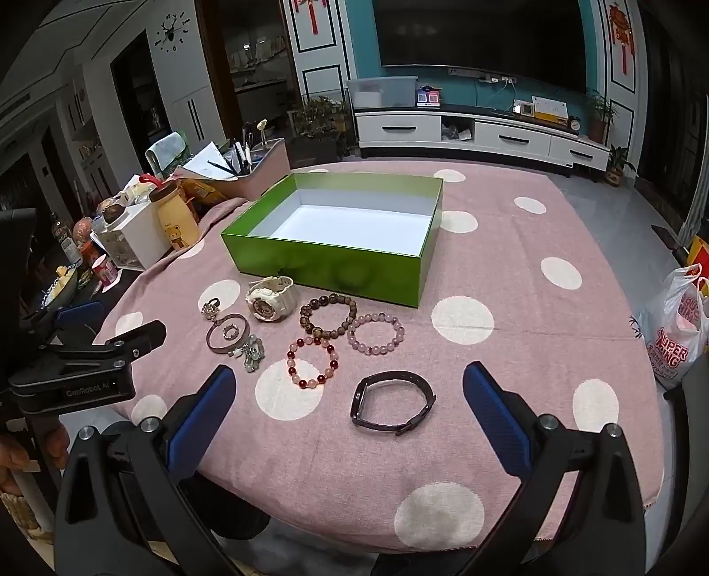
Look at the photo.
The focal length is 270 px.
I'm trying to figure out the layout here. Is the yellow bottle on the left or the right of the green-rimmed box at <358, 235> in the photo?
left
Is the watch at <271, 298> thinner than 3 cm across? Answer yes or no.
no
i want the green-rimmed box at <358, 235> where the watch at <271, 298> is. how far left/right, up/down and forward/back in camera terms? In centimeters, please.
10.1 left, 9.5 down, 12.2 back
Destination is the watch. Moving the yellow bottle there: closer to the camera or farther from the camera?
closer
